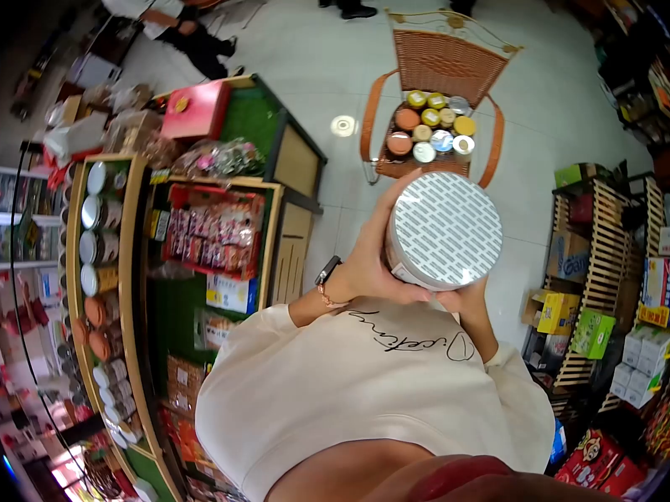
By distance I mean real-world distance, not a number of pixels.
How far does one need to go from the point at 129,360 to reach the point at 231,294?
0.487 m

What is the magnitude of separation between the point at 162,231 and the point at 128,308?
35.3 cm

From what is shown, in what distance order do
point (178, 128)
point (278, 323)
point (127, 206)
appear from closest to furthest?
point (278, 323), point (127, 206), point (178, 128)

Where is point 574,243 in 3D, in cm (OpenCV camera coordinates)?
(141.5, -4.9, 102.2)

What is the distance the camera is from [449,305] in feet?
0.679

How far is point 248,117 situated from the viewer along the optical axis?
1.007 metres

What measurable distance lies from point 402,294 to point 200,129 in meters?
1.133

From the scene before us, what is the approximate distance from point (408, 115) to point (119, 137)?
1.674 meters

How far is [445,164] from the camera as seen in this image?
97.8 centimetres

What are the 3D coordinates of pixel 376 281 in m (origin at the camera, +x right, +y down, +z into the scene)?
(0.040, 0.029, 0.246)

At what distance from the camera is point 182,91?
92.6cm

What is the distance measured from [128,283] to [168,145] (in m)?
0.672

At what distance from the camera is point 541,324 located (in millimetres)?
1040

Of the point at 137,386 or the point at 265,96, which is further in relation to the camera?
the point at 265,96

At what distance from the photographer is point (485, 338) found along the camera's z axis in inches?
11.78

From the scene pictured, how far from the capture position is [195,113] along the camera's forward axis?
3.058 ft

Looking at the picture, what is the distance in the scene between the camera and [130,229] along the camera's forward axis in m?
0.571

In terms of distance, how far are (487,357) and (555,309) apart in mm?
1216

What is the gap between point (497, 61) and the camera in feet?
1.863

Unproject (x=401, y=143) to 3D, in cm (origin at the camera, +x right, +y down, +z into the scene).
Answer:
(25.8, -42.3, 91.9)

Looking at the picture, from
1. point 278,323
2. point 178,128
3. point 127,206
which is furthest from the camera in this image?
point 178,128

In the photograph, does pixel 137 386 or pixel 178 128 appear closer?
pixel 137 386

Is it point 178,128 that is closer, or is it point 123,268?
point 123,268
